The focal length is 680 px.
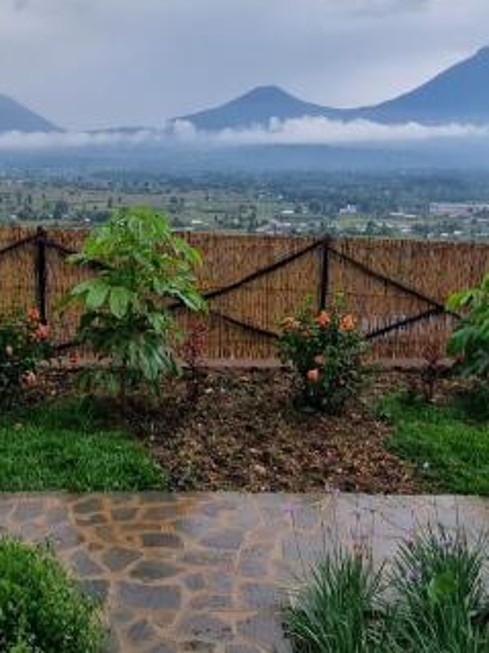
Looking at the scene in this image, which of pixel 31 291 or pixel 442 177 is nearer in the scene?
pixel 31 291

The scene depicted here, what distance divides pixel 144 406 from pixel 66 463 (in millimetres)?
1213

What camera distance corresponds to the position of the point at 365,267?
723 centimetres

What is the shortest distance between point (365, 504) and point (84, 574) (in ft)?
5.74

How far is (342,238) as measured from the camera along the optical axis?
282 inches

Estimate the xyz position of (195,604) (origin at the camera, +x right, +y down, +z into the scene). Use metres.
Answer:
(-0.23, 1.22, 3.18)

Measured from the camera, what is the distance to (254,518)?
13.2 feet

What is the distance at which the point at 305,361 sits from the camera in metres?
5.62

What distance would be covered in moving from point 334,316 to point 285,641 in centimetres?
320

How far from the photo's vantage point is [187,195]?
2748cm

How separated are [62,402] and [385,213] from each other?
17349 mm

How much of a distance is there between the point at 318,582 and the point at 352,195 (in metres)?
30.6

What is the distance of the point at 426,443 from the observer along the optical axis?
5145 mm

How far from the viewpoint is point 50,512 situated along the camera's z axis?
3.96 metres

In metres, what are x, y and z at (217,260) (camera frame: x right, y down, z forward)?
(-0.29, -0.70, 6.96)

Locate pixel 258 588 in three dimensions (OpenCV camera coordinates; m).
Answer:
(0.06, 1.21, 3.34)

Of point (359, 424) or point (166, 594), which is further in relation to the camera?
point (359, 424)

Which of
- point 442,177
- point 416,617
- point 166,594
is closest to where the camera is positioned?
point 416,617

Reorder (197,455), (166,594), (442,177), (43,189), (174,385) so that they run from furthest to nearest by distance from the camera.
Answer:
(442,177), (43,189), (174,385), (197,455), (166,594)

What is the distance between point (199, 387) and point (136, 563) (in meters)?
2.73

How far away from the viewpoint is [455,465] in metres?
4.83

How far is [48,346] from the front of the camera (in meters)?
5.62

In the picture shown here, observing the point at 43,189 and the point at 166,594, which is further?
the point at 43,189
